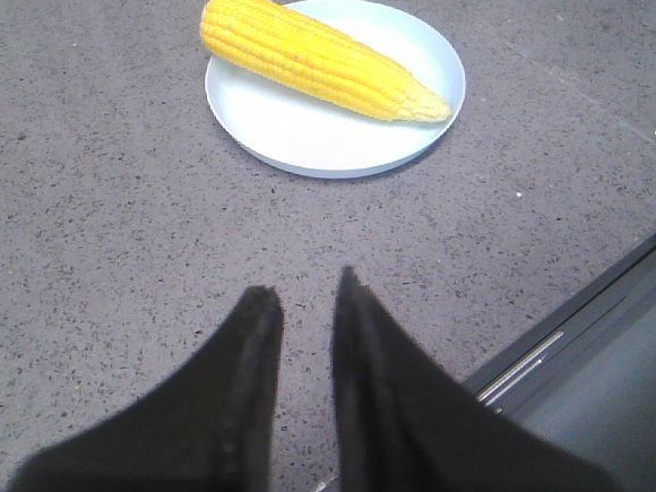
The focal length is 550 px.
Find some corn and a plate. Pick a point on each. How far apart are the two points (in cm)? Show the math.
Corn: at (265, 36), depth: about 36.8 cm
Plate: at (294, 131), depth: about 38.0 cm
Gap in the image plane: about 6.4 cm
Depth gap = 38.0 - 36.8 = 1.2 cm
Straight-line distance = sqrt(gap in the image plane^2 + depth gap^2) = sqrt(6.4^2 + 1.2^2) = 6.5 cm
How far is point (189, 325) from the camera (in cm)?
29.8
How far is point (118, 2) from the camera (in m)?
0.489
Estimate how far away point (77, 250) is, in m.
0.330
